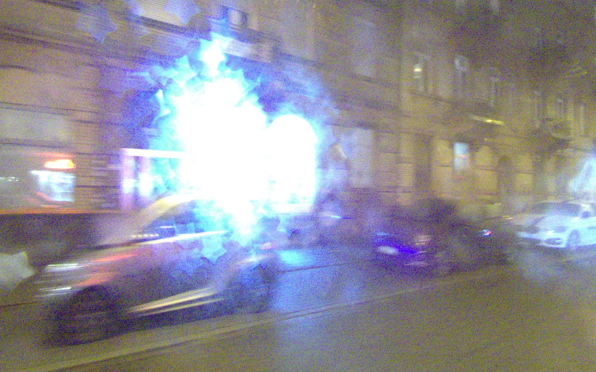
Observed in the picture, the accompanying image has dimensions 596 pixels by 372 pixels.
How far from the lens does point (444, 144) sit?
13280 mm

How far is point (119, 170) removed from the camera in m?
7.53

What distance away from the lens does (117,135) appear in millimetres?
7404

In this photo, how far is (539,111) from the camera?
57.2ft

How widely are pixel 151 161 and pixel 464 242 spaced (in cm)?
738

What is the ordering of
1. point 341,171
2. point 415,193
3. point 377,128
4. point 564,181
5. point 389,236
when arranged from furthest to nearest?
point 564,181 > point 415,193 > point 377,128 > point 341,171 > point 389,236

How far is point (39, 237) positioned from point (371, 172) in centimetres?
945

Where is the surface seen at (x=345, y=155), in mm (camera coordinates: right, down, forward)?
(1605, -983, 10725)

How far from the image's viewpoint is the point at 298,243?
361 inches

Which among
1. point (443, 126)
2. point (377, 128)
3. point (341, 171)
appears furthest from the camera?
point (443, 126)

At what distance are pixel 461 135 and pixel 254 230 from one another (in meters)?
12.6

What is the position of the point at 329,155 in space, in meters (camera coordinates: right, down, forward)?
(1.02, -0.95, 10.42)

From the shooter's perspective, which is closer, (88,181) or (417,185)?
(88,181)

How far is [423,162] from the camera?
13.0m

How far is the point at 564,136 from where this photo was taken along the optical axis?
16.6 m

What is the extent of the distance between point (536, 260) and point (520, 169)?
11125mm

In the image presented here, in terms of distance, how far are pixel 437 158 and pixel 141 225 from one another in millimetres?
12078

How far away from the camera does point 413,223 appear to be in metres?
6.23

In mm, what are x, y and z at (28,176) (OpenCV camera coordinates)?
(-5620, -180, 6766)

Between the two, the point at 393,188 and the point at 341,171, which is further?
the point at 393,188

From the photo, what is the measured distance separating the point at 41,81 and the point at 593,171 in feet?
83.5

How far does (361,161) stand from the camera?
1146 cm
